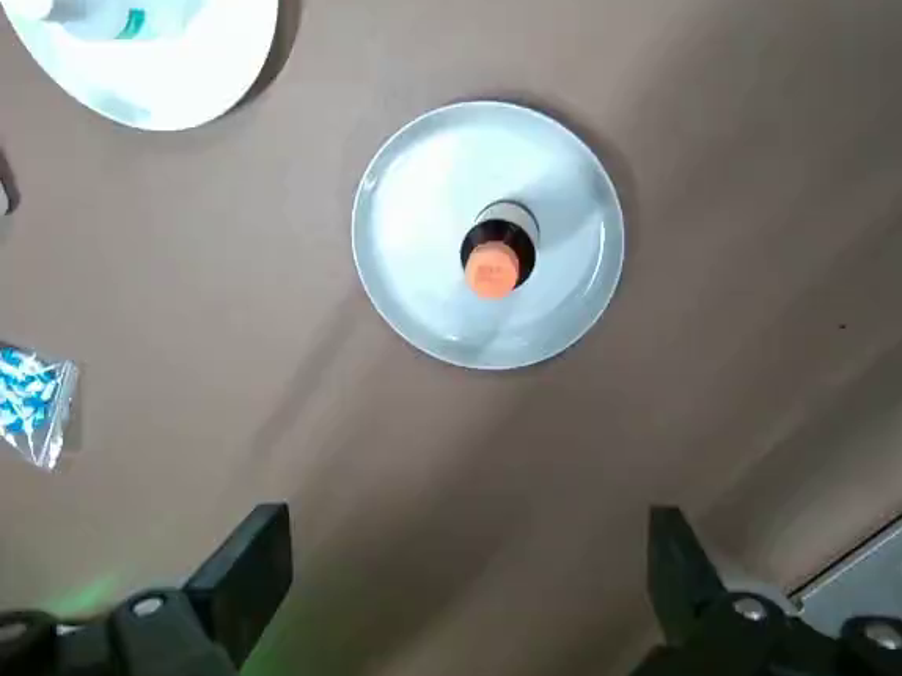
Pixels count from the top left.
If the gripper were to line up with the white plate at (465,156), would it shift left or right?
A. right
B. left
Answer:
B
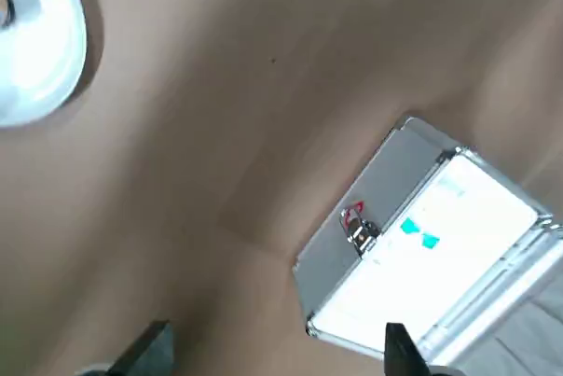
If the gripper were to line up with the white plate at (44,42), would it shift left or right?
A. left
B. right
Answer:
A
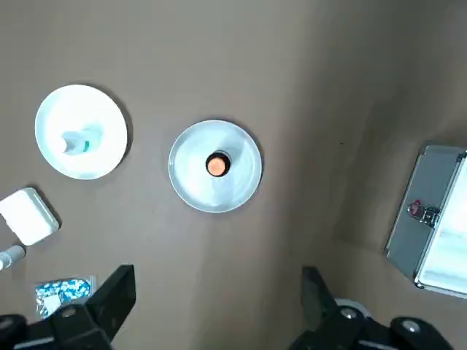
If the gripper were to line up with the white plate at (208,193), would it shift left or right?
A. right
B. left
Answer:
B
